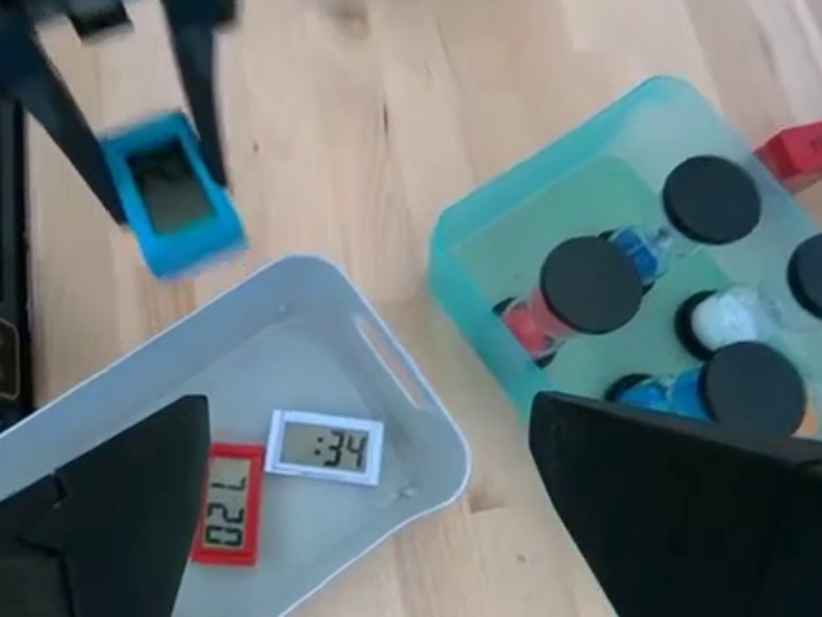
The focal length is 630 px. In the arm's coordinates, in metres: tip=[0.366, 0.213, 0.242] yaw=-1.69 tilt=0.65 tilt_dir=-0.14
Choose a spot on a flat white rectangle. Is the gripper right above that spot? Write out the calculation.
Flat white rectangle: at (325, 446)
Where the gripper would land: (332, 476)
Offset right in the image: about -0.005 m
Offset up in the image: about 0.016 m
Image right, in the arm's axes = (cos(yaw), sin(yaw)) = (cos(-1.69), sin(-1.69)) = (-0.119, -0.993)
Image up, in the arm's axes = (-sin(yaw), cos(yaw)) = (0.993, -0.119)
Move = offset right * image right + offset up * image up = -0.005 * (-0.119, -0.993) + 0.016 * (0.993, -0.119) = (0.016, 0.003) m
New position = tip + move = (0.366, 0.213) + (0.016, 0.003) = (0.382, 0.216) m
Distance to move = sqrt(0.016^2 + 0.003^2) = 0.016 m
Lined up (within 0.02 m)? 0.016 < 0.02, so yes
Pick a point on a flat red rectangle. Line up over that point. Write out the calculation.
Flat red rectangle: at (223, 504)
Where the gripper would land: (332, 476)
Offset right in the image: about -0.059 m
Offset up in the image: about -0.015 m
Image right, in the arm's axes = (cos(yaw), sin(yaw)) = (cos(-1.69), sin(-1.69)) = (-0.119, -0.993)
Image up, in the arm's axes = (-sin(yaw), cos(yaw)) = (0.993, -0.119)
Move = offset right * image right + offset up * image up = -0.059 * (-0.119, -0.993) + (-0.015) * (0.993, -0.119) = (-0.008, 0.060) m
New position = tip + move = (0.366, 0.213) + (-0.008, 0.060) = (0.358, 0.273) m
Distance to move = sqrt((-0.008)^2 + 0.060^2) = 0.061 m
Lined up before moving (within 0.02 m)? 0.061 >= 0.02, so no
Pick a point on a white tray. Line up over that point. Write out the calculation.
White tray: at (371, 368)
Where the gripper would land: (332, 476)
Offset right in the image: about 0.021 m
Offset up in the image: about 0.056 m
Image right, in the arm's axes = (cos(yaw), sin(yaw)) = (cos(-1.69), sin(-1.69)) = (-0.119, -0.993)
Image up, in the arm's axes = (-sin(yaw), cos(yaw)) = (0.993, -0.119)
Move = offset right * image right + offset up * image up = 0.021 * (-0.119, -0.993) + 0.056 * (0.993, -0.119) = (0.053, -0.028) m
New position = tip + move = (0.366, 0.213) + (0.053, -0.028) = (0.419, 0.185) m
Distance to move = sqrt(0.053^2 + (-0.028)^2) = 0.060 m
Lined up before moving (within 0.02 m)? 0.060 >= 0.02, so no
